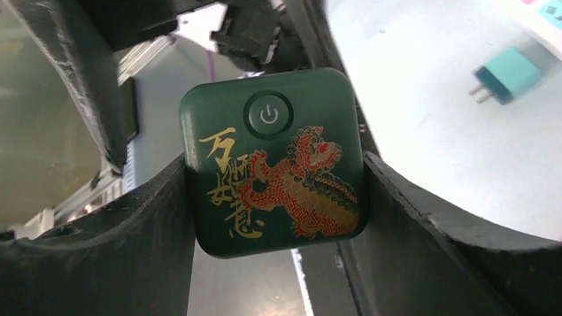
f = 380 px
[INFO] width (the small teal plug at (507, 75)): 6 cm
